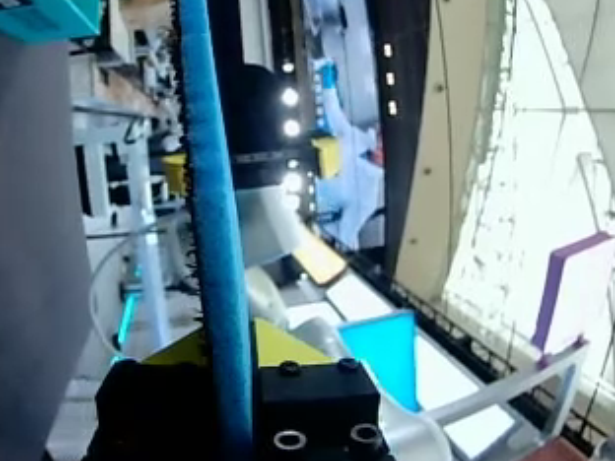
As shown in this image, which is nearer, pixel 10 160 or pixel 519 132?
pixel 10 160

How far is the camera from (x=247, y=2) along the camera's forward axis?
614.8cm

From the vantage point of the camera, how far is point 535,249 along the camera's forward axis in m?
4.64

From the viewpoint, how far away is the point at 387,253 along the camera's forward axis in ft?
23.08

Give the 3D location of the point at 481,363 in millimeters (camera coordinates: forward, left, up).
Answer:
(4896, -2280, -1767)

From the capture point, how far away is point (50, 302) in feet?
2.11

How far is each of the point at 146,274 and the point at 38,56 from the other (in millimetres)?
1768

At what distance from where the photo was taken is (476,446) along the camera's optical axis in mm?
2631

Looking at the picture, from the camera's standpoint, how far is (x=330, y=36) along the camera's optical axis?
20.536 feet

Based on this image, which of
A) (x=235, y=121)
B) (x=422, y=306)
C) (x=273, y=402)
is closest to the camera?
(x=273, y=402)

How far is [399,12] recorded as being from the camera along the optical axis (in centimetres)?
585.9

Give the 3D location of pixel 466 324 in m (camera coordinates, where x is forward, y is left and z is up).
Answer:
(5.559, -2.270, -1.377)

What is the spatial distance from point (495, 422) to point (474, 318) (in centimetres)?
278.7

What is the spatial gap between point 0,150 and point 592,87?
523.5 centimetres

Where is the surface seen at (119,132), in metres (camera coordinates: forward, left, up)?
(2.014, 0.998, 0.505)

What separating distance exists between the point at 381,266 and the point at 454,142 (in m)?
2.48

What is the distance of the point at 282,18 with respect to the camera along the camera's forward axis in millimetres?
6139

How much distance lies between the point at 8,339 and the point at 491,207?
5.61 meters

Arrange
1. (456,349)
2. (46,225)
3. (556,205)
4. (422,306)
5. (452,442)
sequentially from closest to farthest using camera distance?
(46,225)
(452,442)
(556,205)
(456,349)
(422,306)

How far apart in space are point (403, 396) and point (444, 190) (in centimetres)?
471.1

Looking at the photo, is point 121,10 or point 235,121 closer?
point 235,121

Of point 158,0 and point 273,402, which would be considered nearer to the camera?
point 273,402

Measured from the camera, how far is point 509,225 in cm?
499.8
